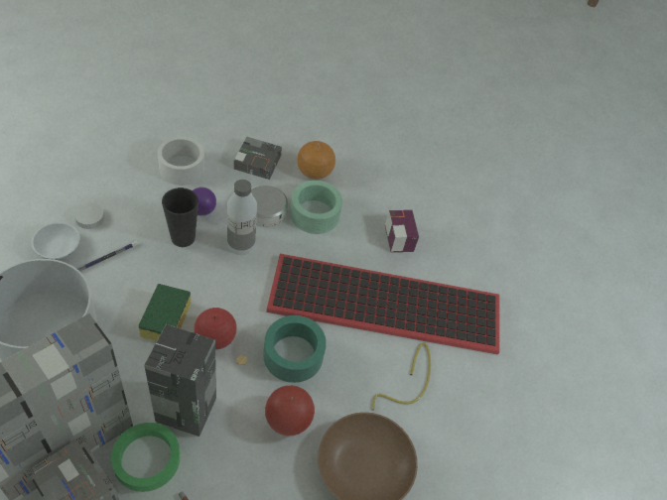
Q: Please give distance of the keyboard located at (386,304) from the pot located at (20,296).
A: 0.65 m.
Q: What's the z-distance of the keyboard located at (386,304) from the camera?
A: 1.32 m.
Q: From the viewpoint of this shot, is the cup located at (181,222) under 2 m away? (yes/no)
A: Yes.
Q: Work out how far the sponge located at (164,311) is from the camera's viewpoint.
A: 1.22 m.
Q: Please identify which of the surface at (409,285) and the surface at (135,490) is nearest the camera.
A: The surface at (135,490).
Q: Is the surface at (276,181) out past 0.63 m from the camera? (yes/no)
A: Yes.
